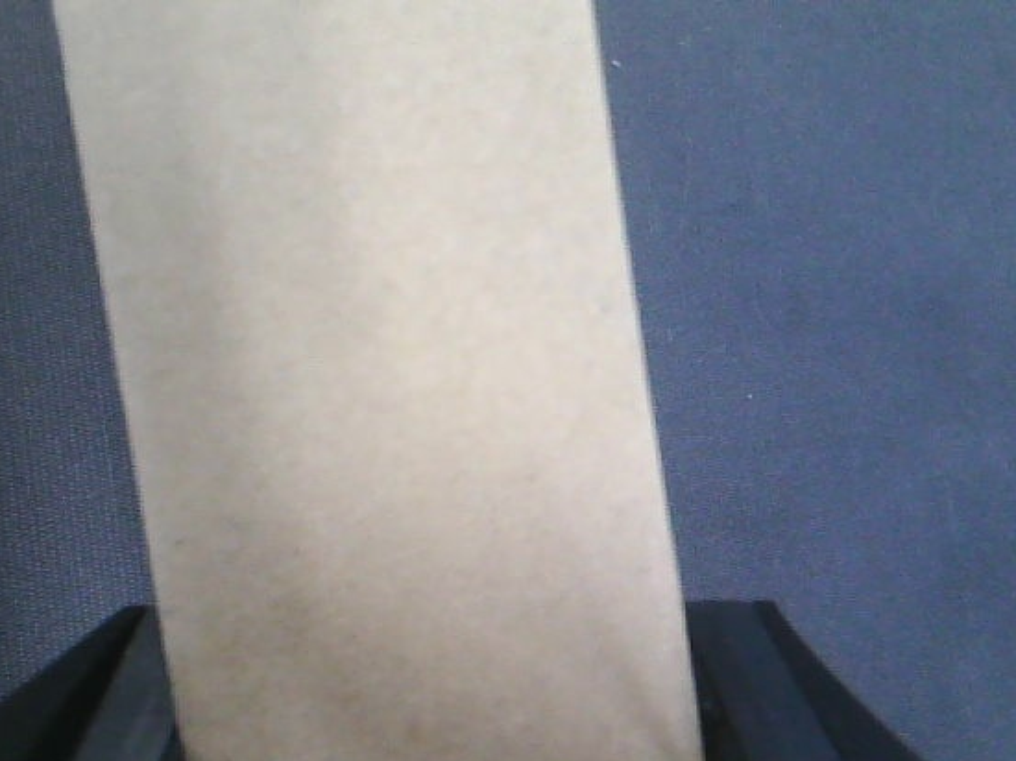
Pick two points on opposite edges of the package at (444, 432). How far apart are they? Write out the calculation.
Physical span ≈ 5.0 cm
Edge pixels: (140, 479), (649, 401)
Span in pixels = √((649 - 140)² + (479 - 401)²) = 515 px
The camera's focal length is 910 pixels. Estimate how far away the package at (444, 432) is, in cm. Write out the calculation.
Distance from the camera = focal length × physical span / span in pixels = 910 × 5.0 / 515 = 8.8 cm
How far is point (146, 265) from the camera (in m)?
0.09
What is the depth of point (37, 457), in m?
0.28
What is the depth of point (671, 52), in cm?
37.2
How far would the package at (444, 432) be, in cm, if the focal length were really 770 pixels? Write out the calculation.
Distance from the camera = focal length × physical span / span in pixels = 770 × 5.0 / 515 = 7.5 cm
